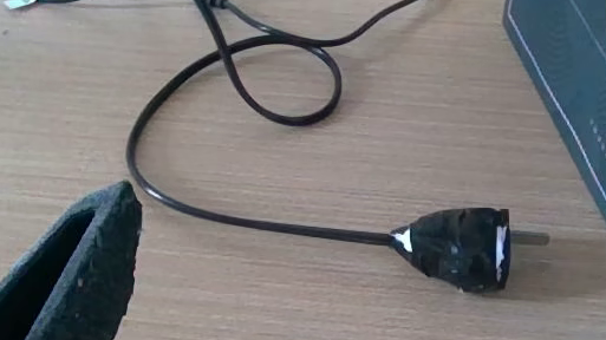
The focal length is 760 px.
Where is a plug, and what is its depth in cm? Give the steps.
Location: (455, 241)
Endpoints: (468, 208), (468, 292)
Size in the image = 292 - 208 = 84 px
Actual size: about 3.2 cm
Depth = focal length * actual size / size in the image = 760 * 3.2 / 84 = 29.0 cm
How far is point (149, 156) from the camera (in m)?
0.34
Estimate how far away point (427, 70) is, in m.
0.38
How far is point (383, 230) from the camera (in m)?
0.31
